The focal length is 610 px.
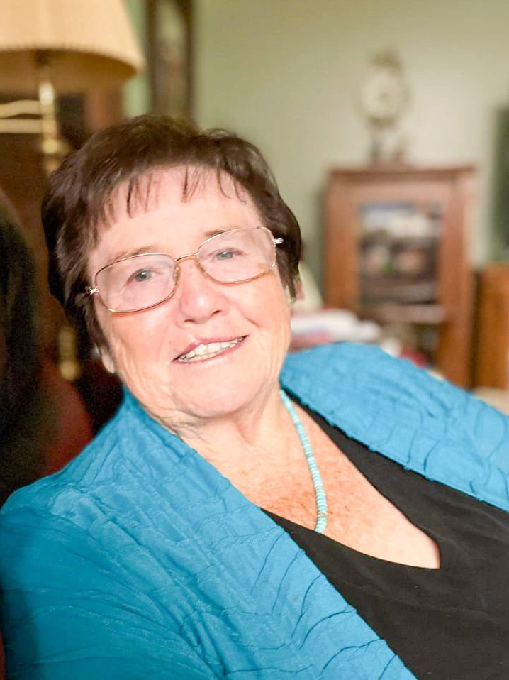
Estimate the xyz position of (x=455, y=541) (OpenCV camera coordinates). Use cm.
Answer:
(28, 28, 86)

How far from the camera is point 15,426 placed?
677 millimetres

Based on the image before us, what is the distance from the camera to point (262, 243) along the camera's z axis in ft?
2.95

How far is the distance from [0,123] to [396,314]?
251 cm

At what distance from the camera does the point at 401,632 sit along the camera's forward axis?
2.42ft

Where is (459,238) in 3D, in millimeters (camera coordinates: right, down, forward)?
(1141, -564, 3400)

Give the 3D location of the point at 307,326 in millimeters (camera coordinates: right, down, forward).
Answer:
(207, -52, 2395)

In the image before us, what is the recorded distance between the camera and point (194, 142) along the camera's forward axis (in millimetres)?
861

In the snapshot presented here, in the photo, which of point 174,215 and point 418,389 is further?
point 418,389

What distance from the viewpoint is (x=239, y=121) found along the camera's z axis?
4.06 m

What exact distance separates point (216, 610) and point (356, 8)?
399 centimetres

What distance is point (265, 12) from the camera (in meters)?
3.90

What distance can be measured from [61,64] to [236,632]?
1.33 meters

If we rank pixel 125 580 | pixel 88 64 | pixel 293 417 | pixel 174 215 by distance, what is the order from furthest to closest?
1. pixel 88 64
2. pixel 293 417
3. pixel 174 215
4. pixel 125 580

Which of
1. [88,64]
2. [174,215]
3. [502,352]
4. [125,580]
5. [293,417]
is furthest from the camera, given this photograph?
[502,352]

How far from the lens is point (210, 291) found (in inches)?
32.4

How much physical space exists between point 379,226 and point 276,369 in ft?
9.10

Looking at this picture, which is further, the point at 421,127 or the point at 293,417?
the point at 421,127

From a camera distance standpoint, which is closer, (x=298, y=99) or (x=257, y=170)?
(x=257, y=170)

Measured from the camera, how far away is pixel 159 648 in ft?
2.10

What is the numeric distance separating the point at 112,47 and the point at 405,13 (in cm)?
310

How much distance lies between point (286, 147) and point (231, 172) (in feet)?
10.9

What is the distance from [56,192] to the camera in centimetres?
83
